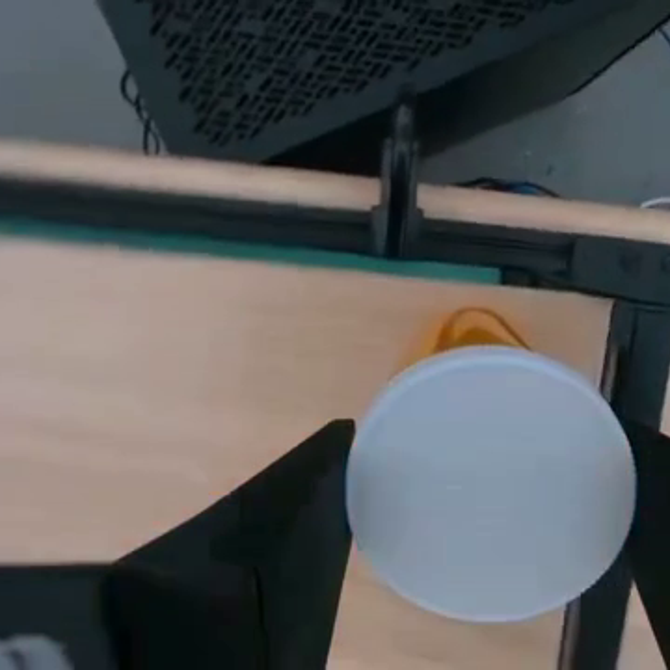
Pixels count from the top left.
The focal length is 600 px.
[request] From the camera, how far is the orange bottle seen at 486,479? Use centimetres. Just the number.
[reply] 9.0
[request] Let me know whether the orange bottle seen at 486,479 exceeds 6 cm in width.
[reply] no
